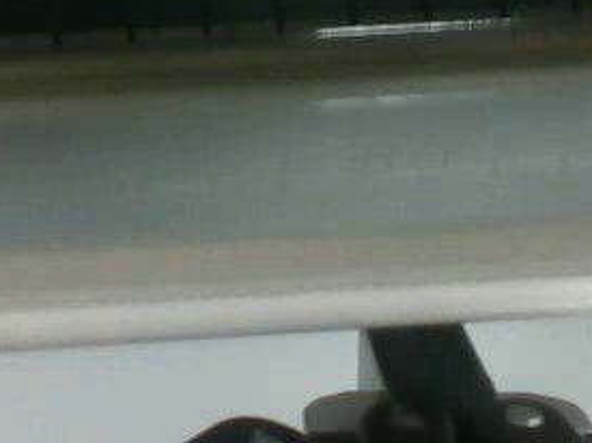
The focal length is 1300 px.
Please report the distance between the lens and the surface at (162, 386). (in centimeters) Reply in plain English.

That's 42.7 centimeters.

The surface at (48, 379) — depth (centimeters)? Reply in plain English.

Depth: 42.4 centimeters.

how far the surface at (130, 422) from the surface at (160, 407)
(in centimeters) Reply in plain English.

Just about 1.1 centimeters.

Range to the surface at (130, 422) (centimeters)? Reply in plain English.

Approximately 42.4 centimeters.

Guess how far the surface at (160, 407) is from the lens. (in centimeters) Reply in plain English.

Looks like 42.5 centimeters.

